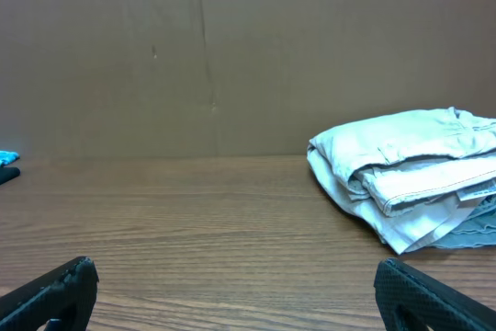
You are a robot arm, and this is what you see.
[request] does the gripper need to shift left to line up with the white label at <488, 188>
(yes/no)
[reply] No.
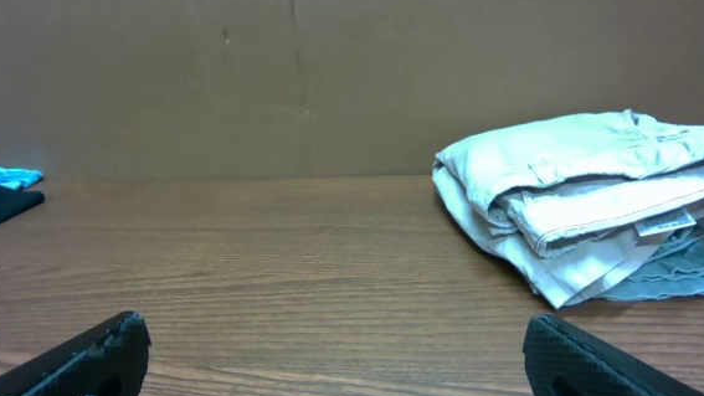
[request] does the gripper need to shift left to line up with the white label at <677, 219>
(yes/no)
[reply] No.
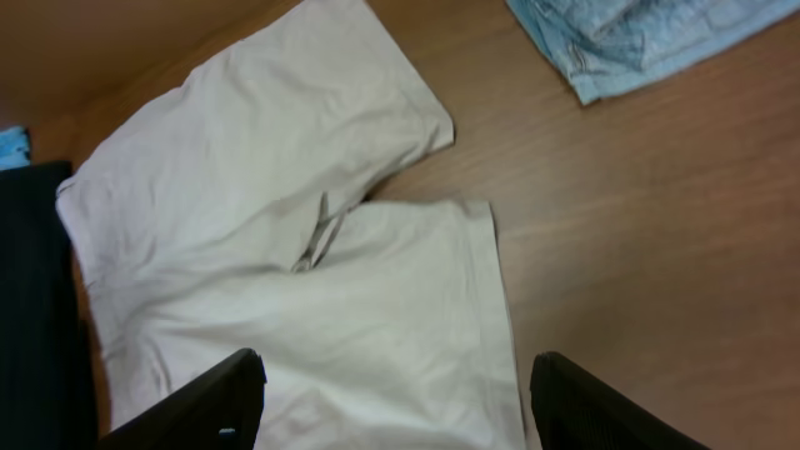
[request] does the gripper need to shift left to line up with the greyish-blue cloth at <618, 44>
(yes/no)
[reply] No.
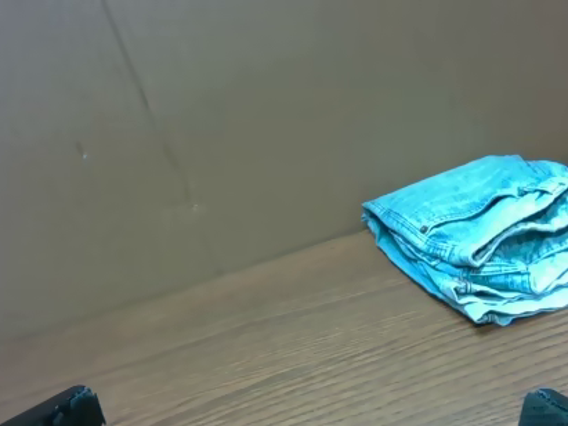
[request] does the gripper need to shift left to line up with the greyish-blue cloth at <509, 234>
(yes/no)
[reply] No.
